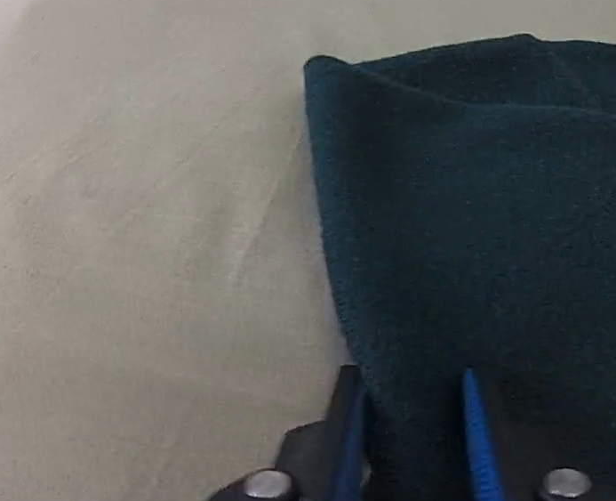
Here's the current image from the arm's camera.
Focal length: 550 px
**Question:** What distance separates the spot at pixel column 223, row 4 from the camera in meters?
**Answer:** 0.211m

**Question:** Give me the range from the camera to the spot at pixel column 296, row 421. Report lengths in meters.
**Answer:** 0.117m

**Question:** Which of these is closer to the viewer: the spot at pixel column 202, row 157 or the spot at pixel column 570, row 373?
**Answer:** the spot at pixel column 570, row 373

**Question:** What is the depth value of the spot at pixel column 452, row 443 in meters?
**Answer:** 0.103m

**Question:** So how far away from us is the spot at pixel column 71, row 402 in this picture in meters?
**Answer:** 0.119m

**Question:** Need depth of the spot at pixel column 608, row 423 from the camera. Report lengths in meters.
**Answer:** 0.104m

